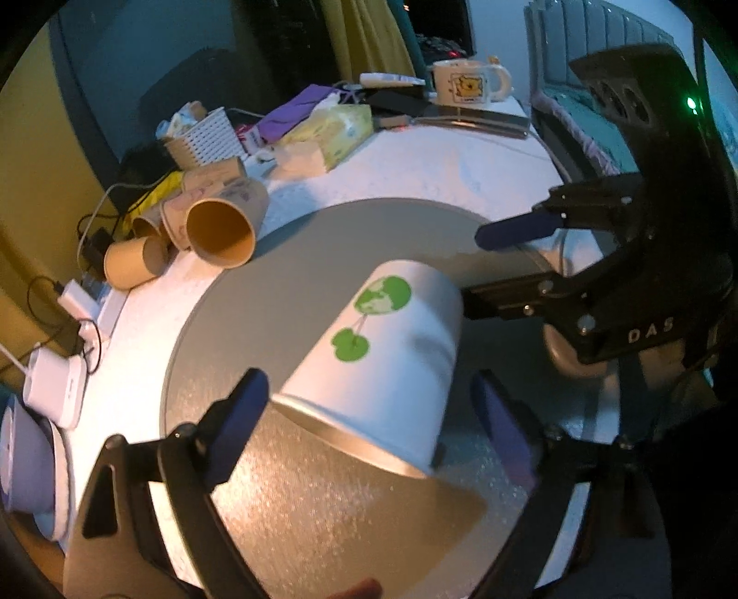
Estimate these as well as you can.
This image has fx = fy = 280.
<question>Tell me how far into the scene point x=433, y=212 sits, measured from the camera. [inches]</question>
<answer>about 9.1 inches</answer>
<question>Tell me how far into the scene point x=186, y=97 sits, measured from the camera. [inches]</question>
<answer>about 17.4 inches</answer>
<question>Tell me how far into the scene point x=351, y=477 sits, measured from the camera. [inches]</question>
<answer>about 4.9 inches</answer>
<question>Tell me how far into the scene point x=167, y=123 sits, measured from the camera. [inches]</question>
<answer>about 12.4 inches</answer>
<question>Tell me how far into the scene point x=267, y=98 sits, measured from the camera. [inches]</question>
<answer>about 31.6 inches</answer>
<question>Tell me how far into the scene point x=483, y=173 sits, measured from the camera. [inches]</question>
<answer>about 10.1 inches</answer>
